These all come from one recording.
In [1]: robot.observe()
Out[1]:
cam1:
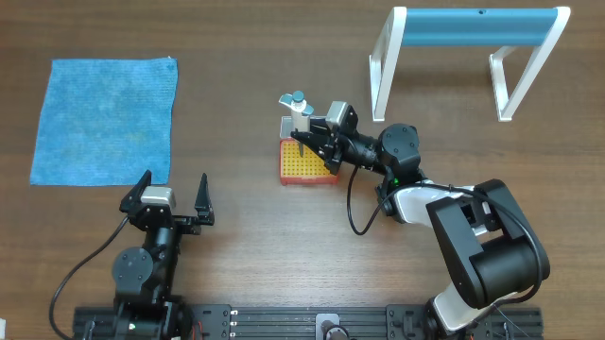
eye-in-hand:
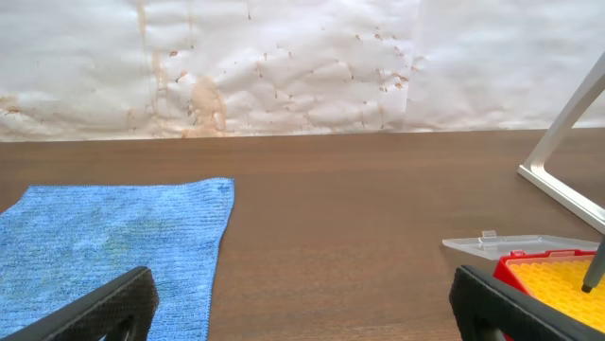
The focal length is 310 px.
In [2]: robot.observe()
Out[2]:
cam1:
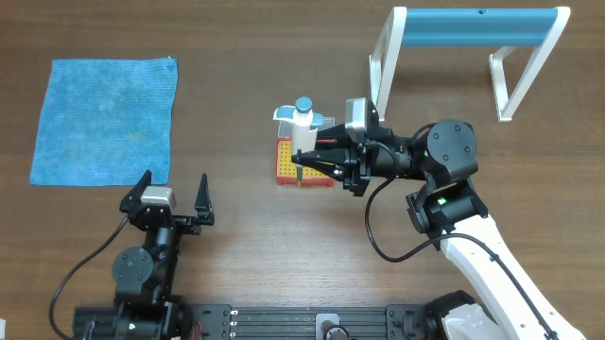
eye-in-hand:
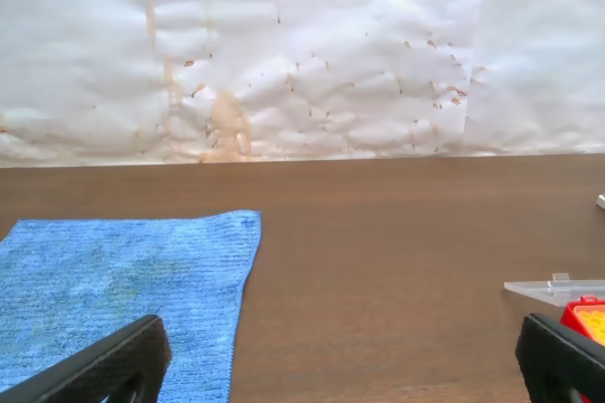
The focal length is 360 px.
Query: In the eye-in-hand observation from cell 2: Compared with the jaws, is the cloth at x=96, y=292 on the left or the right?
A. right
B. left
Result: B
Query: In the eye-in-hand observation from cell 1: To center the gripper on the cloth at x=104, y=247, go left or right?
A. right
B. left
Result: B
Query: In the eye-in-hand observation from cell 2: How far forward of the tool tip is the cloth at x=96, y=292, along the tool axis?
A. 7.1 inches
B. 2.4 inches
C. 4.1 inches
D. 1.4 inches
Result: A
